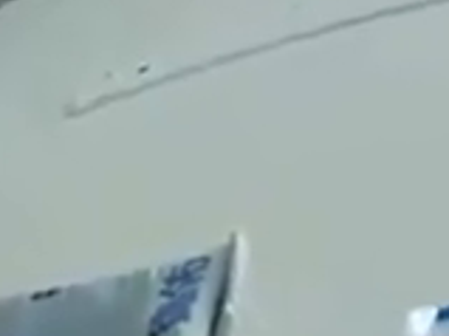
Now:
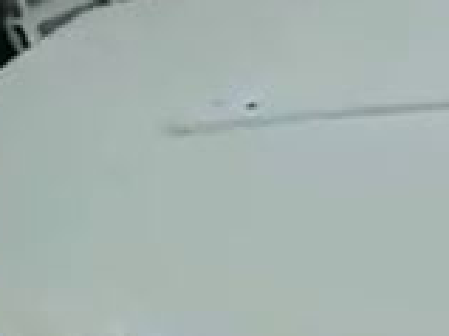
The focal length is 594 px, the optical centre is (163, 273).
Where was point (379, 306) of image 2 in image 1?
[305, 243]
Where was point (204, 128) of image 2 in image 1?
[97, 105]
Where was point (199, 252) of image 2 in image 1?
[106, 231]
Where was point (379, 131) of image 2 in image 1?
[275, 66]
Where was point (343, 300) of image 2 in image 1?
[264, 246]
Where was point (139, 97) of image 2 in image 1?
[30, 90]
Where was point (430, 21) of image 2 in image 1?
out of view
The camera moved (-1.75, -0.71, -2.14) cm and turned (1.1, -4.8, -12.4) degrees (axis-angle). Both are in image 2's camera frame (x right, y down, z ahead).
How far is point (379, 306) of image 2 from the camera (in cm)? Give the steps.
In image 1: (305, 243)
Lens distortion: too large to triangulate
Depth by eye ≈ 23.5 cm
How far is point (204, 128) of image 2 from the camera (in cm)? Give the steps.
In image 1: (97, 105)
Lens distortion: too large to triangulate
Depth by eye ≈ 42.9 cm
